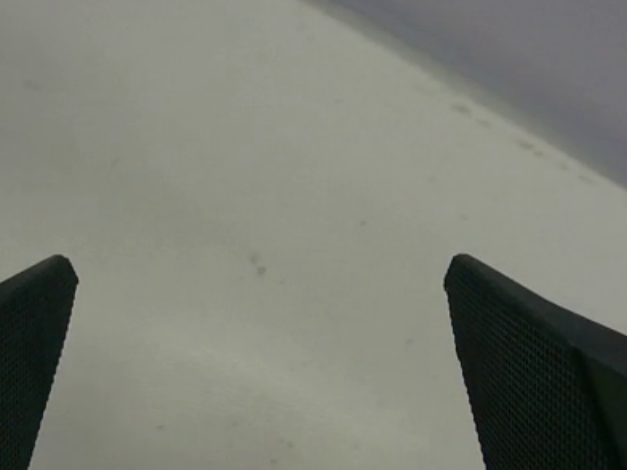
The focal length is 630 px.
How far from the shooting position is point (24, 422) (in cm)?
12.4

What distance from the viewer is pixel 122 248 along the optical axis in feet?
1.465

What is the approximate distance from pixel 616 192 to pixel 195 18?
1.429 feet

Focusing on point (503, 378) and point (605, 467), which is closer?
point (605, 467)

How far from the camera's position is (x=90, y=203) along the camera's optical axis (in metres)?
0.445

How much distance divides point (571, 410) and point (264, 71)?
1.530 ft

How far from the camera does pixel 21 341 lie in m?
0.122

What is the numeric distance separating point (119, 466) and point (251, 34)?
35.1cm

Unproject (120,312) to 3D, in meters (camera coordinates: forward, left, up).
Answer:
(0.437, 0.136, -0.054)

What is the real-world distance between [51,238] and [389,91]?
0.311 m

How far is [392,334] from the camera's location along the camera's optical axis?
50.5 cm

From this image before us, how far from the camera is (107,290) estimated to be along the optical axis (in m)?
0.437

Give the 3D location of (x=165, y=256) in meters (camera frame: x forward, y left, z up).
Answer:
(0.456, 0.109, -0.016)

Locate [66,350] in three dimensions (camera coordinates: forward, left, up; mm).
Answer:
(419, 167, -78)

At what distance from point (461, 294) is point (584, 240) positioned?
0.501 metres

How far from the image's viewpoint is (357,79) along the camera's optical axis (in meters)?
0.549

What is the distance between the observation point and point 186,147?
1.575 ft

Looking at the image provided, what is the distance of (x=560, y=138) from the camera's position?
61.5 cm

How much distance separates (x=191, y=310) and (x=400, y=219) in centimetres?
19.2

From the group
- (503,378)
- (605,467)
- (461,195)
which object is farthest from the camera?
(461,195)

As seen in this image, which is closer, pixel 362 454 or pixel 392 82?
pixel 362 454

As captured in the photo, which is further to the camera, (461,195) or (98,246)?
(461,195)

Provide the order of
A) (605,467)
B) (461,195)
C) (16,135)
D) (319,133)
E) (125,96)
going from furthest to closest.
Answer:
(461,195)
(319,133)
(125,96)
(16,135)
(605,467)
